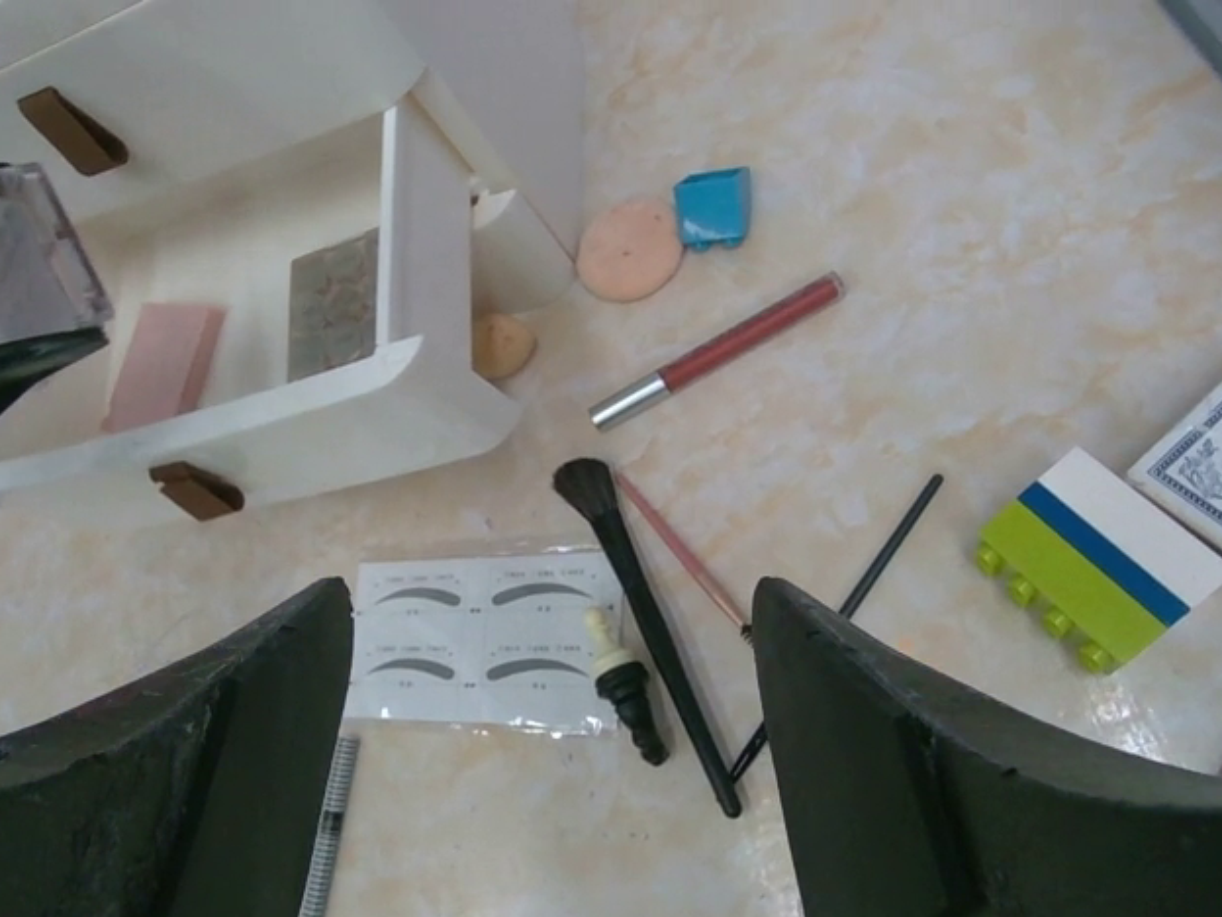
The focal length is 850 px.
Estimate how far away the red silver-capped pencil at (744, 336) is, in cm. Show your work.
Physical size ≈ 13.2 cm
Edges: (594, 422), (841, 281)
Apparent size = √((841 - 594)² + (422 - 281)²) = 284 px
Depth = focal length × physical size / apparent size = 850 × 13.2 / 284 = 39.5 cm
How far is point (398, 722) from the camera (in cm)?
42.1
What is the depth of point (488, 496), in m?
0.441
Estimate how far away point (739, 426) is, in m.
0.397
